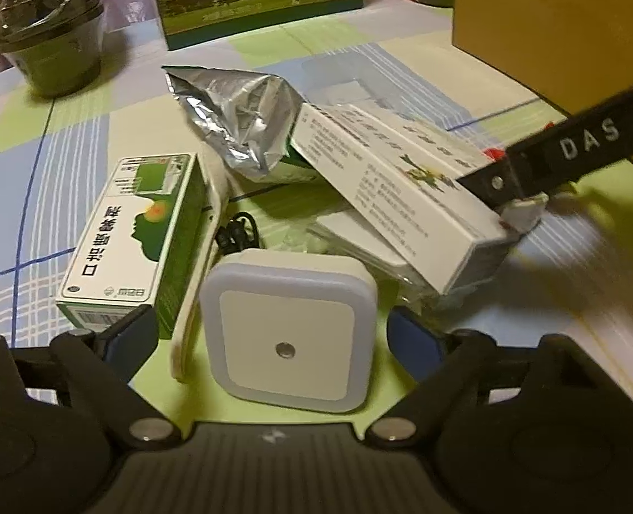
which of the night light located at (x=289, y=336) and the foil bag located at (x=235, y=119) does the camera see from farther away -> It's the foil bag.
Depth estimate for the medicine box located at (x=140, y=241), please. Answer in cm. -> The depth is 19.8 cm.
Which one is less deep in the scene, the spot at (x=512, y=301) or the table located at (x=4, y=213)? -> The spot at (x=512, y=301) is nearer.
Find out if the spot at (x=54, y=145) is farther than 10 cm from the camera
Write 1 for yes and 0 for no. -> 1
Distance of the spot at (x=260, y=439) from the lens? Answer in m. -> It's about 0.062 m away.
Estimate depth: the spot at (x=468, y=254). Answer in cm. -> It's roughly 14.7 cm from the lens.
